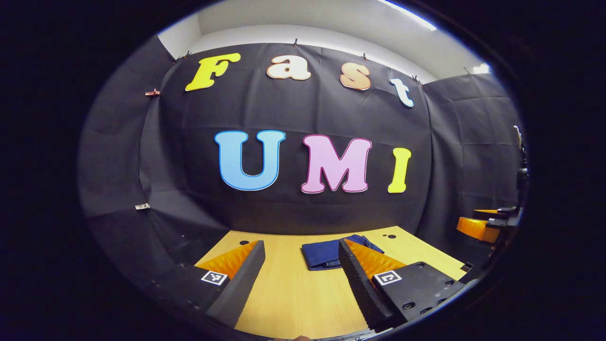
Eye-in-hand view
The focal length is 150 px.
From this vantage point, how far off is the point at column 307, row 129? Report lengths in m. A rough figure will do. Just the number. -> 0.66
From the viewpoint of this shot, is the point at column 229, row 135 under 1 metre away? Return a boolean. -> true
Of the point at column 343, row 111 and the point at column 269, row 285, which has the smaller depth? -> point at column 269, row 285
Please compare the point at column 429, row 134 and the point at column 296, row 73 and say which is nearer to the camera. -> point at column 296, row 73
